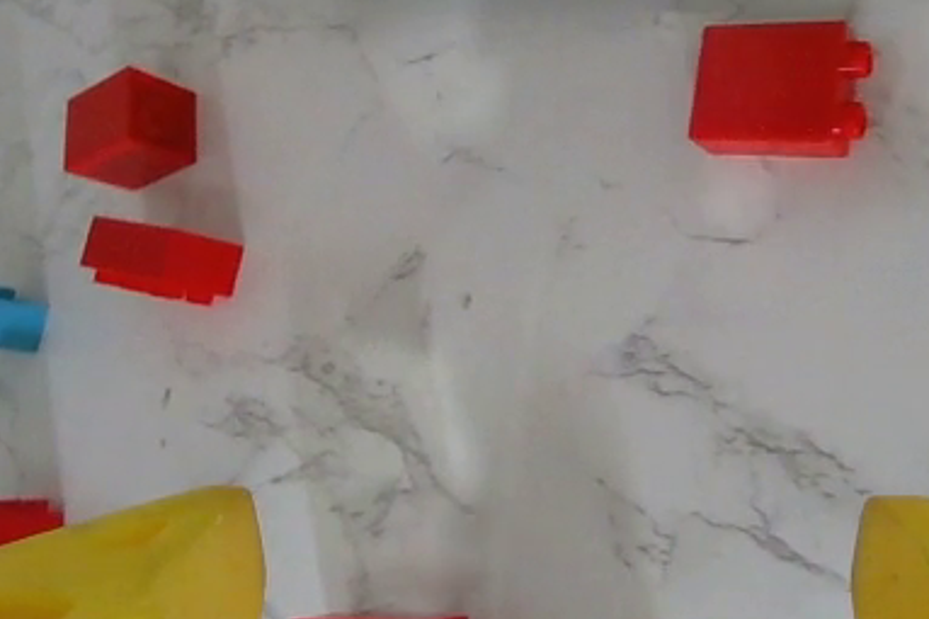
Imagine arms parked at each side of the frame. Which arm, right or left, would need to stretch less to reach the lone red brick at (x=777, y=88)?
A: left
B: right
Answer: B
If the lone red brick at (x=777, y=88) were removed, would the number of items to the left of the gripper, from the camera's view, go down?
A: yes
B: no
Answer: B
